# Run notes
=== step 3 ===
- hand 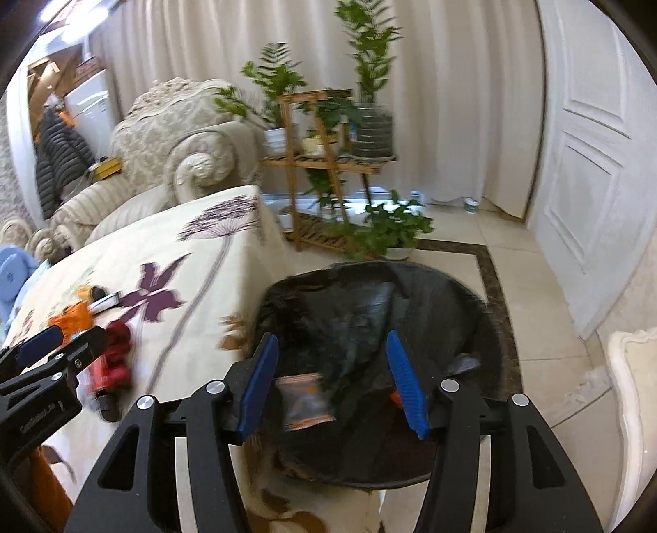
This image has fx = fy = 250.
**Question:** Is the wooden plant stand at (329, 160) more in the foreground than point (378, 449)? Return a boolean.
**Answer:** false

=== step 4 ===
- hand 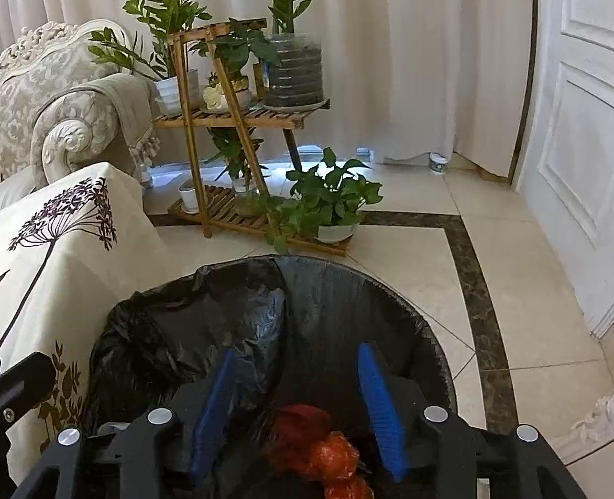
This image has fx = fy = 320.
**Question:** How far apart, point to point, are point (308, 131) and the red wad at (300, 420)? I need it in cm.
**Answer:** Somewhere around 140.3 cm.

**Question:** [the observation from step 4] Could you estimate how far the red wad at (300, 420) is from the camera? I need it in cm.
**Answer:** I'd say 22.8 cm.

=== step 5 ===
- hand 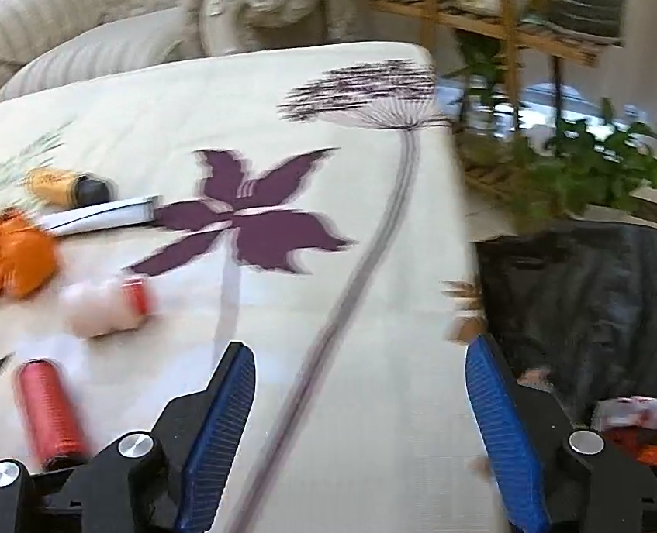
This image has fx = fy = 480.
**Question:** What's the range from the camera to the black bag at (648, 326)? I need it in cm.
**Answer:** Around 28.8 cm.

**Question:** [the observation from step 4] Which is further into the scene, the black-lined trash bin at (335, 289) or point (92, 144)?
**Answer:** I'd go with point (92, 144).

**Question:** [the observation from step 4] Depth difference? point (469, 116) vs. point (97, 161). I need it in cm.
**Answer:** Approximately 44.4 cm.

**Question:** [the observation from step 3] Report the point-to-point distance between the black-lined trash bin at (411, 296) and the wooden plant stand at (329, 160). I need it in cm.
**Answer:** Straight line: 71.5 cm.

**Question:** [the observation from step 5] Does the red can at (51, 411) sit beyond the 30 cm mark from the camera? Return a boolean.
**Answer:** false

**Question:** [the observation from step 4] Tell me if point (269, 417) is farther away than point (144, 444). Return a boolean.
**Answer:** true

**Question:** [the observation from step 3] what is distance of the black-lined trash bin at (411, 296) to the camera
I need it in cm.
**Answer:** 30.7 cm from the camera.

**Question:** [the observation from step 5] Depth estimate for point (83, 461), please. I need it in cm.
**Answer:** It's about 14.5 cm away.

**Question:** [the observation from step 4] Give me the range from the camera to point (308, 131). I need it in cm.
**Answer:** I'd say 144.9 cm.

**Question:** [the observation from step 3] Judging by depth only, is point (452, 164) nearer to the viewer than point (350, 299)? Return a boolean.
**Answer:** false

